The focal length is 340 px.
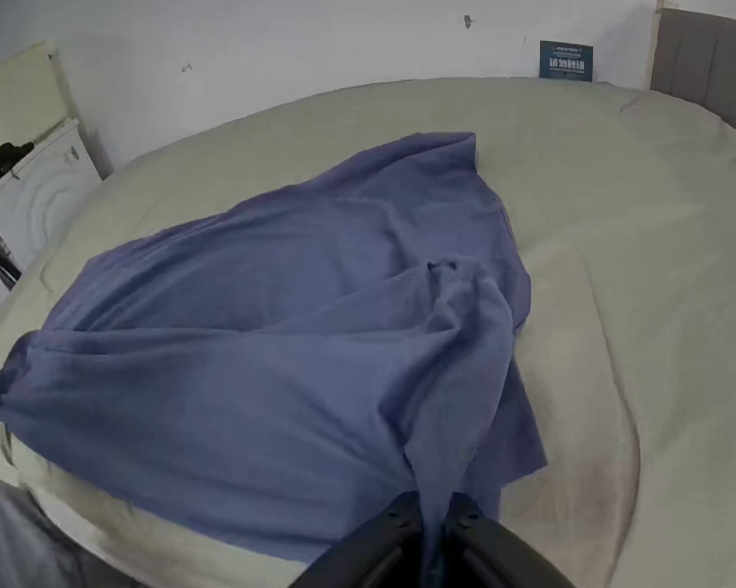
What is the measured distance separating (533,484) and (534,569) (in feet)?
0.33

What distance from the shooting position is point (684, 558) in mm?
77

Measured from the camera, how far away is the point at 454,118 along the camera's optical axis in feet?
1.65

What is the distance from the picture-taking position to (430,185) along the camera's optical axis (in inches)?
12.63

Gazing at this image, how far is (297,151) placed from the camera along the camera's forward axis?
1.722 ft

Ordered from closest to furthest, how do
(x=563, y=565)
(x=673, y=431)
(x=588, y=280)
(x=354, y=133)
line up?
(x=563, y=565) < (x=673, y=431) < (x=588, y=280) < (x=354, y=133)

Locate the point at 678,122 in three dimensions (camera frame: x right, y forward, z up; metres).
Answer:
(0.547, 0.407, 0.362)

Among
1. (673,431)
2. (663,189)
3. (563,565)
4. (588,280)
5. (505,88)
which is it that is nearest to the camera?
(563,565)

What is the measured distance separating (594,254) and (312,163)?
376 mm

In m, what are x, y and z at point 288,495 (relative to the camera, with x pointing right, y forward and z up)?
(-0.047, 0.158, -0.104)

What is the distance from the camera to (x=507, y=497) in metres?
0.13

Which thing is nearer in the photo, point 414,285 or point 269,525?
point 269,525

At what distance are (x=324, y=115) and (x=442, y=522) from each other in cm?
78.2

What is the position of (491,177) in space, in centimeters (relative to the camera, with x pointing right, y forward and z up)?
(12.6, 33.9, 12.9)

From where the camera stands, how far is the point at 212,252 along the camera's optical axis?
33.1 centimetres

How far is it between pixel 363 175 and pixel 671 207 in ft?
1.07

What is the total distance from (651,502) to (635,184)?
13.16 inches

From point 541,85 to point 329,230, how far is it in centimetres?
75.3

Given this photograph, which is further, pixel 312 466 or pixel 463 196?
pixel 463 196

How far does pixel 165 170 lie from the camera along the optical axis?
2.508 ft

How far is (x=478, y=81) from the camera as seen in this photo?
0.79 m

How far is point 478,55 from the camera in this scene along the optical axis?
877mm

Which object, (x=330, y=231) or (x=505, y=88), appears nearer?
(x=330, y=231)
